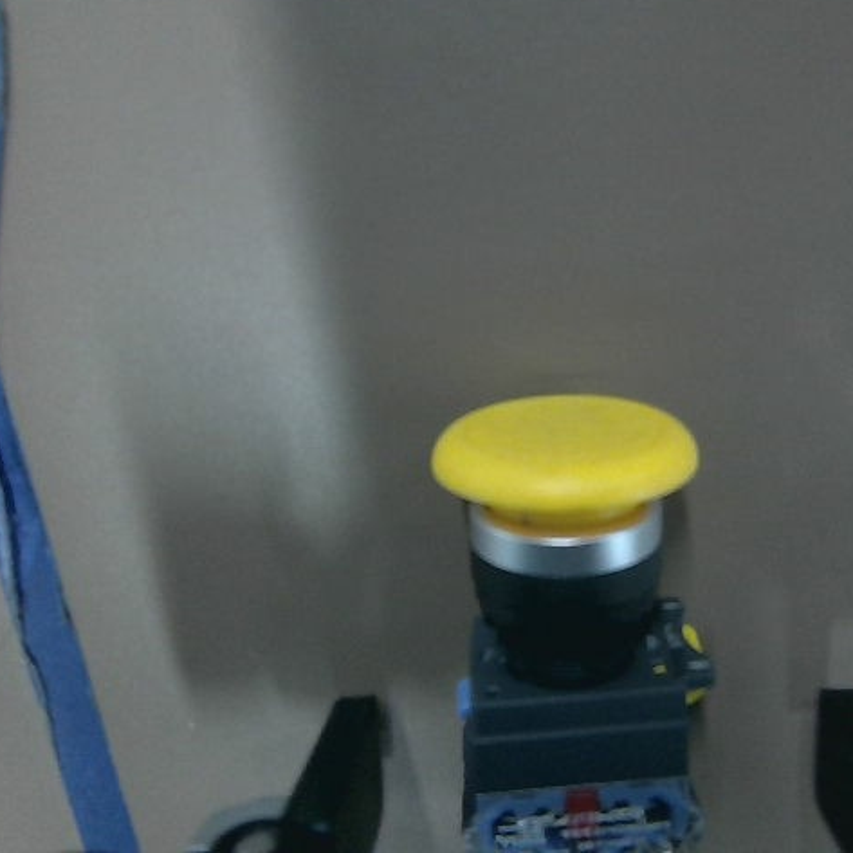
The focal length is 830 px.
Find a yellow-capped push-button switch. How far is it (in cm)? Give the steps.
Position in the image: (549, 460)
Opposite edges: (433, 461), (697, 461)
Span in the image = 697 - 433 = 264 px
True span ≈ 4.0 cm
Distance = focal length × true span / span in the image = 830 × 4.0 / 264 = 12.6 cm
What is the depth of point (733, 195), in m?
0.144
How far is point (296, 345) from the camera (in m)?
0.148
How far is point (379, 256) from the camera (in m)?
0.145
